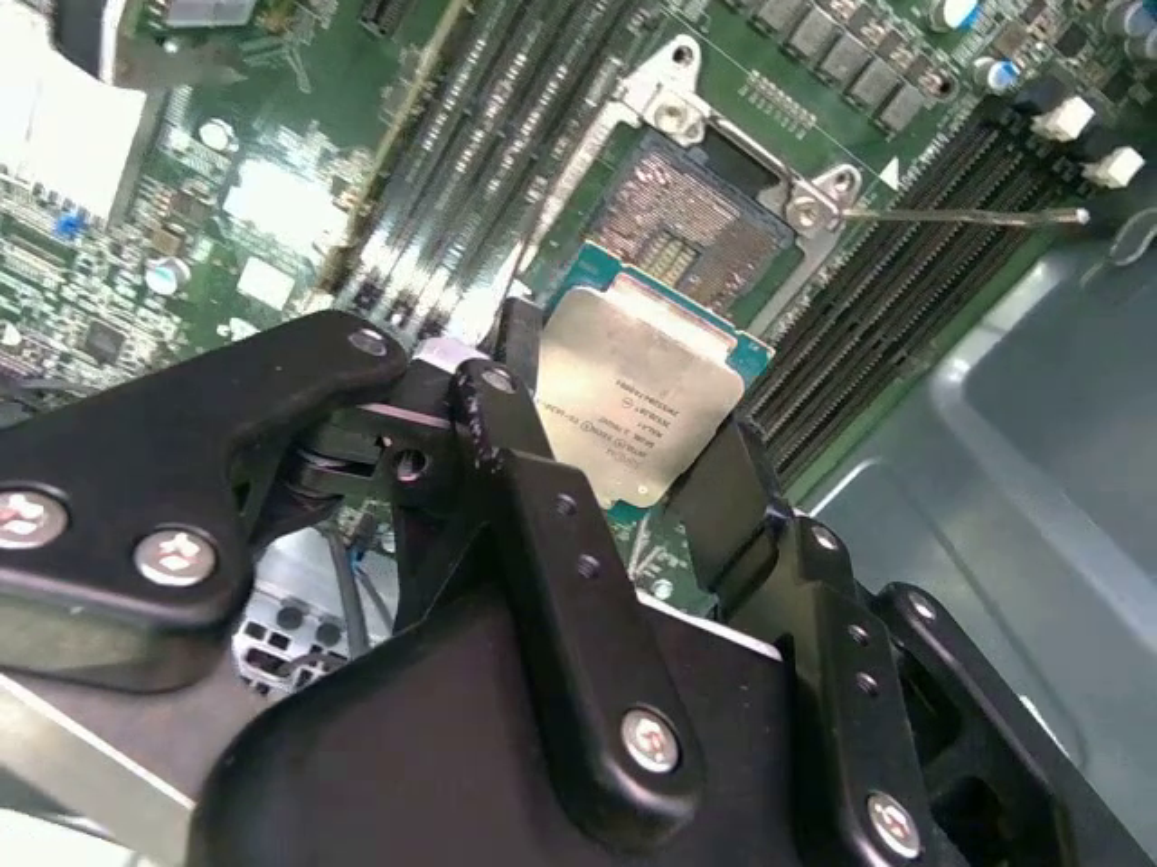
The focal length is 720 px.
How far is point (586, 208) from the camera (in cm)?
20.0
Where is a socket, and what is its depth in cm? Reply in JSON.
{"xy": [696, 215], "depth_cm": 20.0}
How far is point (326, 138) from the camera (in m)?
0.192
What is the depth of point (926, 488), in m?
0.207
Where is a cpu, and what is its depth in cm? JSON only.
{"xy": [651, 389], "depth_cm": 14.4}
